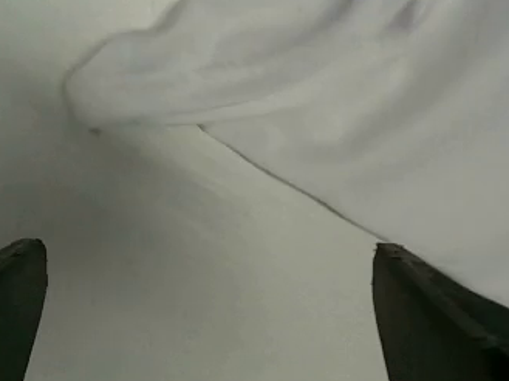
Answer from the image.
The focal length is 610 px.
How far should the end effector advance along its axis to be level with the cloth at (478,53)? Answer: 5.4 in
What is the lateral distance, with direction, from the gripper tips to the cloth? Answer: right by 4.6 in
